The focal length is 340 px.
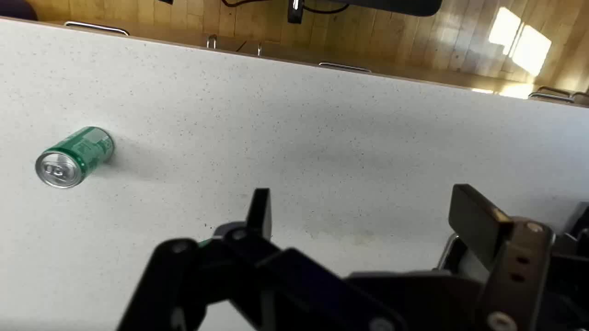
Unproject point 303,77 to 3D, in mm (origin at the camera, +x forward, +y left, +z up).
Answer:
(508, -9, 133)

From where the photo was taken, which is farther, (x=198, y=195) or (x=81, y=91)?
(x=198, y=195)

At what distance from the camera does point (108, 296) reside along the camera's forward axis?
64.9 centimetres

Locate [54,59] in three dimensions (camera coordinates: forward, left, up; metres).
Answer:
(0.474, 0.340, 0.150)

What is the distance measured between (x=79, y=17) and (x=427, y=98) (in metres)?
1.242

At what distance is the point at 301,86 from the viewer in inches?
20.19

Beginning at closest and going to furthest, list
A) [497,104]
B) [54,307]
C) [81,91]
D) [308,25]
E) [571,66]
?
[81,91]
[497,104]
[54,307]
[308,25]
[571,66]

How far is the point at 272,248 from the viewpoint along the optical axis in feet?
0.350

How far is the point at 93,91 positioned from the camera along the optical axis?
495 millimetres

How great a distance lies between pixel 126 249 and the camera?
0.610 m

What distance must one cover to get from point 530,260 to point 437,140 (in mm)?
505

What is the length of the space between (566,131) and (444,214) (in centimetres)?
24.2

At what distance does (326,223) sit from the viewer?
61.6 centimetres

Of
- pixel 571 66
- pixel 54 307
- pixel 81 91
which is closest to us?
pixel 81 91

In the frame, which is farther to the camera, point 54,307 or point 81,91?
point 54,307

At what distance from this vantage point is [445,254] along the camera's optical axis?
650 millimetres

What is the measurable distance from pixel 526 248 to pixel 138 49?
512mm

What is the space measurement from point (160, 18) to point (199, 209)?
0.924 meters

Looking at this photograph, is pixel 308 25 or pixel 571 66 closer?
pixel 308 25

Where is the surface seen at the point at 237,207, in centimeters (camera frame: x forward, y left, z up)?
(59.0, 10.5, -7.3)

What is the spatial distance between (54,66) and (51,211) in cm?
24.6

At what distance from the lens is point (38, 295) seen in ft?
2.091

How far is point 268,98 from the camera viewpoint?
0.517 metres
